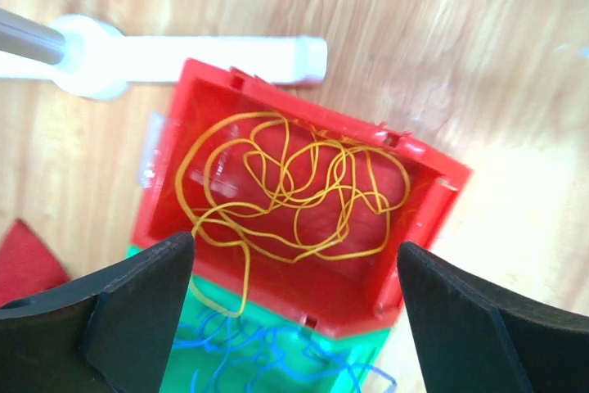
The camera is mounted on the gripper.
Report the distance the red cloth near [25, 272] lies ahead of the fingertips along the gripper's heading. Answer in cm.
7.4cm forward.
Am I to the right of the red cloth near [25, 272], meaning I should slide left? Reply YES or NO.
YES
